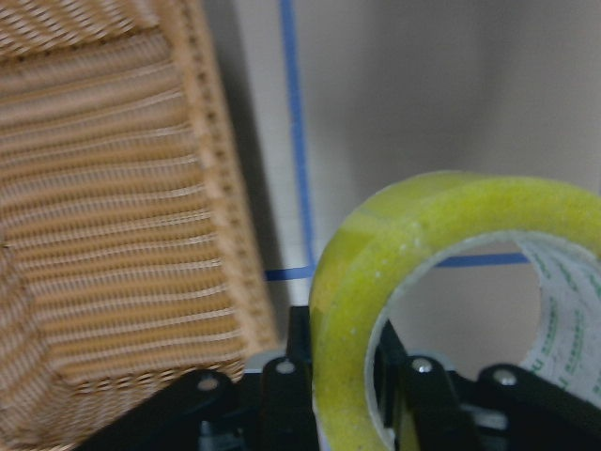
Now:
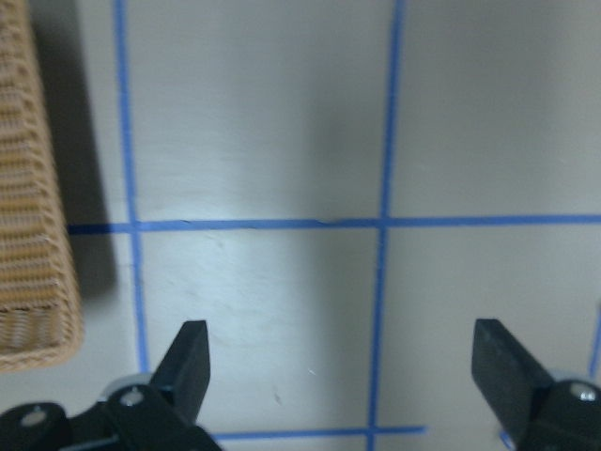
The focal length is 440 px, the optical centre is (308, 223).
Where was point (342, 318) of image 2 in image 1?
hidden
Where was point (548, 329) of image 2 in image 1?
out of view
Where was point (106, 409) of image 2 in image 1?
on the gripper
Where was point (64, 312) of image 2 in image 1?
hidden
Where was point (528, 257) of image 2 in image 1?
out of view
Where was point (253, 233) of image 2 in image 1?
hidden
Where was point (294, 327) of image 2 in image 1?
hidden
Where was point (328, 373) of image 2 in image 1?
hidden
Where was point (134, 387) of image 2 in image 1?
on the gripper
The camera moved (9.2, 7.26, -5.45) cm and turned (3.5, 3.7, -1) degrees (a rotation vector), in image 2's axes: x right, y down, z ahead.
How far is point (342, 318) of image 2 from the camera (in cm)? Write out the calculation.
Same point in image 1: hidden, so can't triangulate
Depth ≈ 45.5 cm
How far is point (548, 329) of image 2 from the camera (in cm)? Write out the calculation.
Same point in image 1: out of view, so can't triangulate
Depth ≈ 46.7 cm
